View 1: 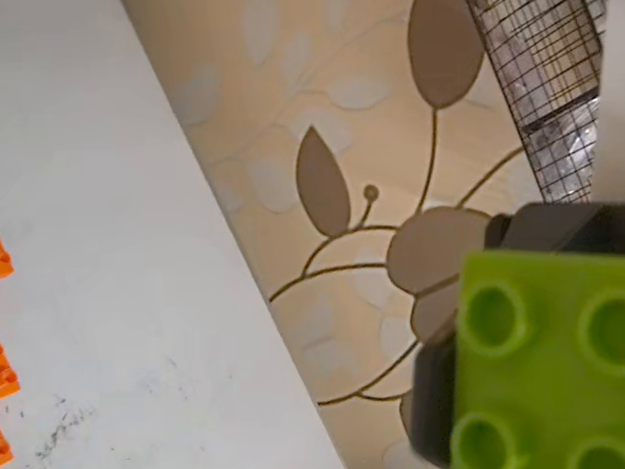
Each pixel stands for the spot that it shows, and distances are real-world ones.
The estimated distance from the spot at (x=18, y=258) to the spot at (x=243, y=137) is 34.0 centimeters.
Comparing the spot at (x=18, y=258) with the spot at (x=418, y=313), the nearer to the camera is the spot at (x=18, y=258).
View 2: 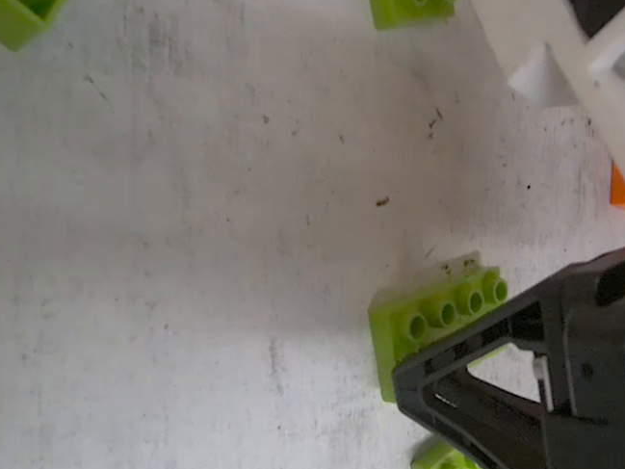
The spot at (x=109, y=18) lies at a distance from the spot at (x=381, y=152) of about 8.8 centimeters.
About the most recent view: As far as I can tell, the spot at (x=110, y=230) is 16.3 centimeters from the camera.
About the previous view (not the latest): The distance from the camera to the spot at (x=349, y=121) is 70.8 centimeters.
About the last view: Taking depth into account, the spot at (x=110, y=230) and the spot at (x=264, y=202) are 4.4 centimeters apart.
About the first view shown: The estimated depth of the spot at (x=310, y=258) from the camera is 74.3 centimeters.
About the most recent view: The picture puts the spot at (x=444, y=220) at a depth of 23.8 centimeters.
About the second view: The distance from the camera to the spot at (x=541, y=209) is 28.0 centimeters.
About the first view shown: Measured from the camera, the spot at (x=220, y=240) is 65.7 centimeters away.
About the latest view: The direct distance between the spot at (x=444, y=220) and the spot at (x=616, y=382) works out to 12.5 centimeters.
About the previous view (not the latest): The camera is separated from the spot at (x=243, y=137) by 75.3 centimeters.
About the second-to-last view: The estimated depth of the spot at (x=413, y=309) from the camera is 70.3 centimeters.
